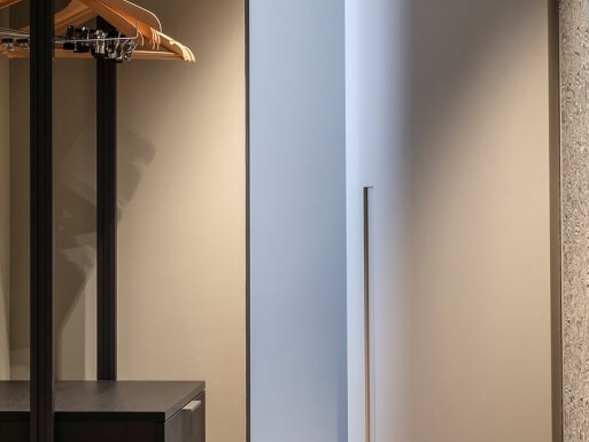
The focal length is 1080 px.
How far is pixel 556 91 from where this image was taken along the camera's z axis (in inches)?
128

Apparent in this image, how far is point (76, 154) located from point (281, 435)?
153cm

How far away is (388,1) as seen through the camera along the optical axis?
364cm

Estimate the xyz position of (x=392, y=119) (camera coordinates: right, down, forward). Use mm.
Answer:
(326, -336, 3620)

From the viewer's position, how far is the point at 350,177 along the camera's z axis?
3.82 metres

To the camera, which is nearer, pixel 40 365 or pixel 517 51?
pixel 40 365

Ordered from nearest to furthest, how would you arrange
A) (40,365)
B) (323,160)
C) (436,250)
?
(40,365) < (436,250) < (323,160)

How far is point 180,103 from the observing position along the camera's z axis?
316 cm

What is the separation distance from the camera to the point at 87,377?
124 inches

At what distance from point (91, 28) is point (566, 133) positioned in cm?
139

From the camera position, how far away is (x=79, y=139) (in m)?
3.16

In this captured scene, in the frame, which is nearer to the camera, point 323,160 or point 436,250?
point 436,250

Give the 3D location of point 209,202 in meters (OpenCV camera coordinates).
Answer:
(-0.25, -0.05, 3.14)

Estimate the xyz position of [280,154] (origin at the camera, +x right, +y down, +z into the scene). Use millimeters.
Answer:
(-52, -253, 4135)

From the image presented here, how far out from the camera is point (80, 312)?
3139 millimetres

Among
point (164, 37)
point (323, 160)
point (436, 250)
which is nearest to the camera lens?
point (164, 37)

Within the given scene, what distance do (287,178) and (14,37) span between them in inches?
65.6

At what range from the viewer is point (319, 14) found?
164 inches

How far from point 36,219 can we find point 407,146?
5.00ft

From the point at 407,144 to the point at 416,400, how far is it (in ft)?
2.76

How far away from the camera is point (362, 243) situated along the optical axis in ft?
12.2

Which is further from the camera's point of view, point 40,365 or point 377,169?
point 377,169

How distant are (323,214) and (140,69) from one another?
1.19 metres
